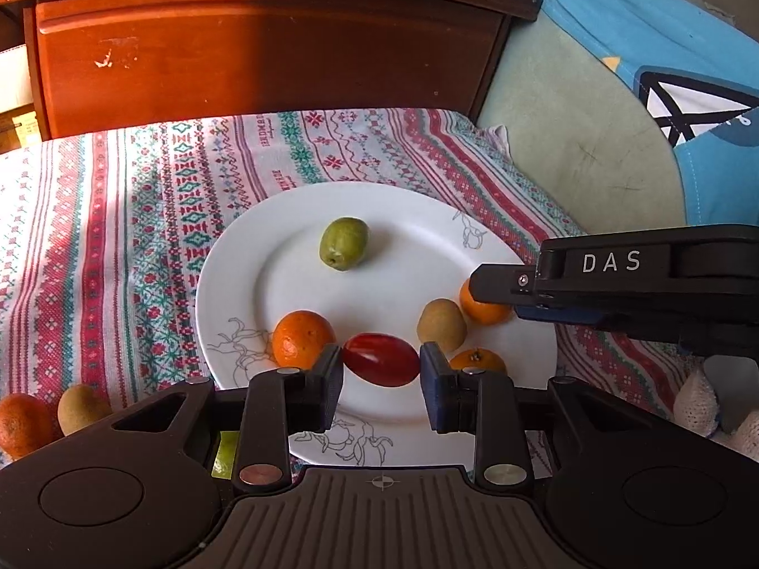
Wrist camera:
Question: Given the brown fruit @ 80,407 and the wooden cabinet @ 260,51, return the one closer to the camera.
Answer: The brown fruit is closer to the camera.

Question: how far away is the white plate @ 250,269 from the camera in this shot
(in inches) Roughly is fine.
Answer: 9 in from the camera.

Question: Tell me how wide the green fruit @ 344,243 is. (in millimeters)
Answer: 26 mm

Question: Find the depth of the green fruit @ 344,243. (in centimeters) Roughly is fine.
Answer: I'd estimate 23 cm.

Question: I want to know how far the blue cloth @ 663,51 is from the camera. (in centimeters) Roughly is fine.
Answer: Maybe 25 cm.

